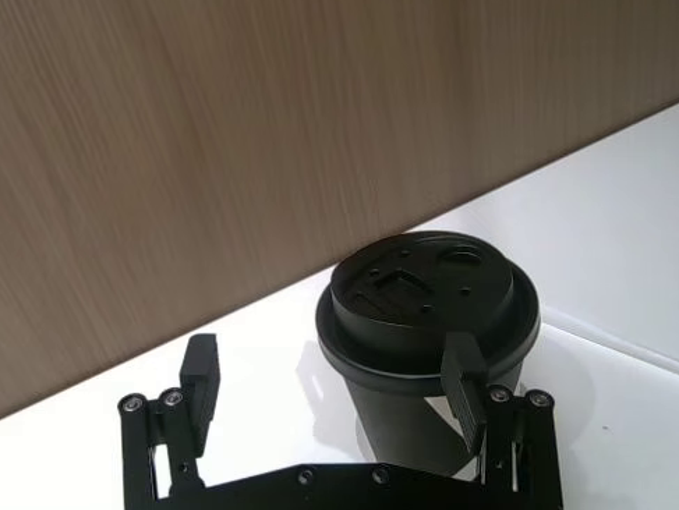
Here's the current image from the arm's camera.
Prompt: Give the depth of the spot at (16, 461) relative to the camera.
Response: Its depth is about 32.4 cm.

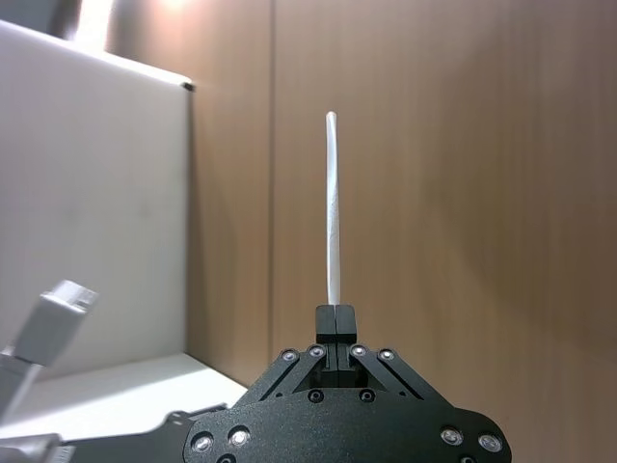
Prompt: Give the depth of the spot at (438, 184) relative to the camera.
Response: Its depth is about 39.9 cm.

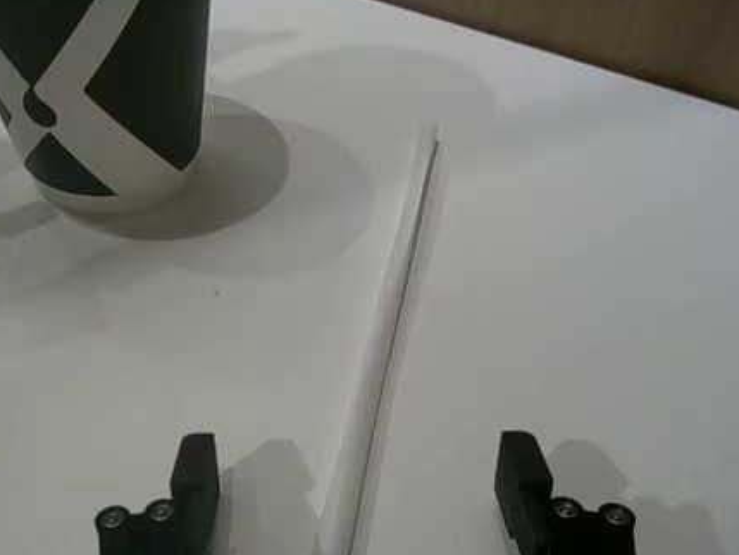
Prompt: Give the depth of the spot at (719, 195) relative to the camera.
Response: Its depth is about 29.4 cm.

